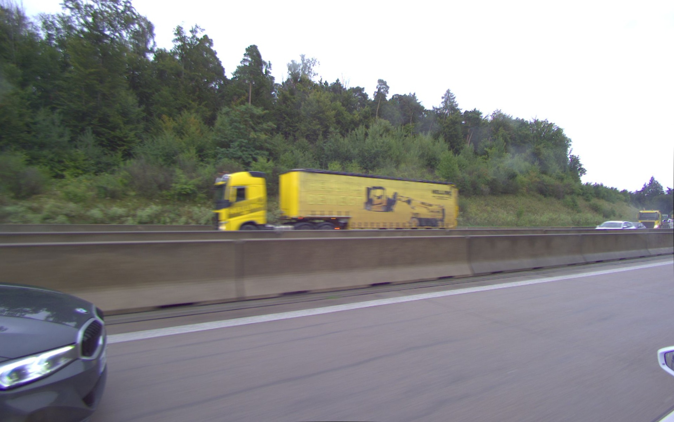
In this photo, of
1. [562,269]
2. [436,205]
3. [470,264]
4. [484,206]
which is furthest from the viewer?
[484,206]

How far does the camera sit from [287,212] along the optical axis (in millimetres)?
18945

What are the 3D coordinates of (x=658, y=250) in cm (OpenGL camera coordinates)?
(1474, -164, -1599)

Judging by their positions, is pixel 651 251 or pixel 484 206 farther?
pixel 484 206

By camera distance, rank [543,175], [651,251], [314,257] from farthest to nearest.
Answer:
[543,175]
[651,251]
[314,257]

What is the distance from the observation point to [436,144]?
234 ft

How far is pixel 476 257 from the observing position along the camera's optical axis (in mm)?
9299

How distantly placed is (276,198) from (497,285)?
521 inches

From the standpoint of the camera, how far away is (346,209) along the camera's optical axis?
2074 cm

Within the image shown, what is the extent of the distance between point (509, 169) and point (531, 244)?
5715 centimetres

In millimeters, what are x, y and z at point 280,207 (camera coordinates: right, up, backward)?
(-3196, 320, -18742)

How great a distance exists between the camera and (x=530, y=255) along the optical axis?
34.9 feet

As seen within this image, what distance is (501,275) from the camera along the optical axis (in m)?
8.87

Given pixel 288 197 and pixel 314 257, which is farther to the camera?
pixel 288 197

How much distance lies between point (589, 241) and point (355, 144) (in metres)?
49.0

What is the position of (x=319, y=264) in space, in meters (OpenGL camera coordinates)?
(-0.40, -0.97, -6.87)

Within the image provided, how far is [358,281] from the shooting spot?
7200 millimetres

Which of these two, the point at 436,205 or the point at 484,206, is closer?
the point at 436,205

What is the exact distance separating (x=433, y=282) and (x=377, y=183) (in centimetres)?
1447

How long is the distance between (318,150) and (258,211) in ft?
140

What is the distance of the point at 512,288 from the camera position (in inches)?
288

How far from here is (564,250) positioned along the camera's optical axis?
11834 mm

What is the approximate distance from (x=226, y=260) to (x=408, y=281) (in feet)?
13.1
